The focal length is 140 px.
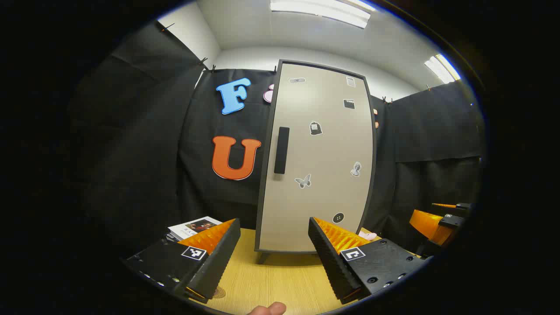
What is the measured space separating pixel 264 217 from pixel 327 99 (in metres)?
0.497

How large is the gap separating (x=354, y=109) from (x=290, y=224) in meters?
0.501

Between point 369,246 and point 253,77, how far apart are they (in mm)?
1258

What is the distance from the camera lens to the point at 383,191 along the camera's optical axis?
983mm

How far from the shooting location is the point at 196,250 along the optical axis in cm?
6.4

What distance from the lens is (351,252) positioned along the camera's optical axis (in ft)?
0.215

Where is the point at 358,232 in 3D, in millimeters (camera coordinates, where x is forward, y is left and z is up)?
(425, -317, -331)

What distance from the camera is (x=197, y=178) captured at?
821 millimetres

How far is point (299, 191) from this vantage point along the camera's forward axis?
41.2 cm

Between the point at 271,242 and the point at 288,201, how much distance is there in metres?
0.189

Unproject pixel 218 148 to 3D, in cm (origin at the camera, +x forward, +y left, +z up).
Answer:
(88.2, 40.8, 8.6)

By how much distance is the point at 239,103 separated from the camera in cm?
93.5

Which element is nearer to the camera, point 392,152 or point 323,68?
point 323,68

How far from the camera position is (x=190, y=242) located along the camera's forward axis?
0.251ft

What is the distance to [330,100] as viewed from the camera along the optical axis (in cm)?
42.2

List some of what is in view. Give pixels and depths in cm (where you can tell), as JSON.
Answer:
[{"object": "light wooden table", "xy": [280, 280]}, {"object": "closed cabinet", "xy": [317, 162], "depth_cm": 41.5}]

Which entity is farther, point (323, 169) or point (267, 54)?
point (267, 54)

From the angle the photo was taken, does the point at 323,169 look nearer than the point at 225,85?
Yes
